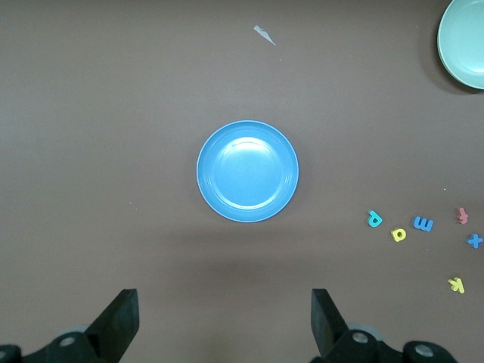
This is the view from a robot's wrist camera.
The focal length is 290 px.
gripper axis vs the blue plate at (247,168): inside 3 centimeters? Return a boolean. false
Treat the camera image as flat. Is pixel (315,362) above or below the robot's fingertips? below
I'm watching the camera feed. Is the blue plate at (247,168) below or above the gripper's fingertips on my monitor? above
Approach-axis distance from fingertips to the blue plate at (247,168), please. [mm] 425 millimeters
